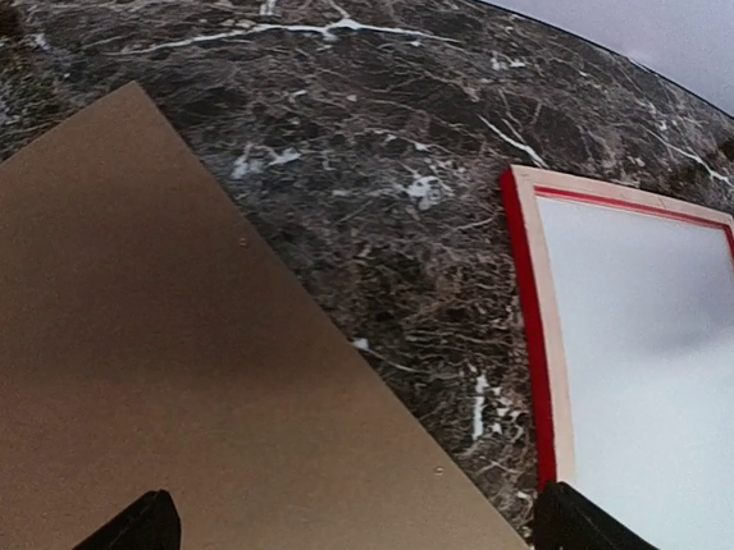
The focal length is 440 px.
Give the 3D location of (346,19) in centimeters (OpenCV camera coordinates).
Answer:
(-1.5, -21.2, 32.3)

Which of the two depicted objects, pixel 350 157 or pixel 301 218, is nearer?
pixel 301 218

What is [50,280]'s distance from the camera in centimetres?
20.2

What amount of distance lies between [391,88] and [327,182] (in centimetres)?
10.1

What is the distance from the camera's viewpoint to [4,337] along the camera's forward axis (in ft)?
0.604

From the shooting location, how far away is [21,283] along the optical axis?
19.6cm

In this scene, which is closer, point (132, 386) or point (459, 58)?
point (132, 386)

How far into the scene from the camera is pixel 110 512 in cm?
17.4

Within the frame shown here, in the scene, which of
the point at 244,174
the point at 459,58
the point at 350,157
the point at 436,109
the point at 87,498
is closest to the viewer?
the point at 87,498

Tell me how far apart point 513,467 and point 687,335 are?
0.739 ft

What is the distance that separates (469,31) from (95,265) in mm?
365

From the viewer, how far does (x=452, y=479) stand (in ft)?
0.740

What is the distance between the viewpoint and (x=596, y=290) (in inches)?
11.85

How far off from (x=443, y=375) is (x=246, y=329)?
11.5 centimetres

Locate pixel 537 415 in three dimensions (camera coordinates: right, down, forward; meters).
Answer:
(0.108, 0.088, 0.255)

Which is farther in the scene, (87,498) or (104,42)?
(104,42)

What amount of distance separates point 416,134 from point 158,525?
0.282 metres

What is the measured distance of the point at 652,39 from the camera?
0.437 metres

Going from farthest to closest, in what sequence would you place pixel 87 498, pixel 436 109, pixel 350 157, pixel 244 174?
pixel 436 109 > pixel 350 157 > pixel 244 174 > pixel 87 498

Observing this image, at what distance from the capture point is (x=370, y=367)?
23.5 centimetres

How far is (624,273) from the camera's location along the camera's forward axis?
316 mm

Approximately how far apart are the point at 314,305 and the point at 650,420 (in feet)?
0.895

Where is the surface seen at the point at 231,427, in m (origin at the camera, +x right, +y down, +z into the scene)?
(-0.069, 0.078, 0.207)
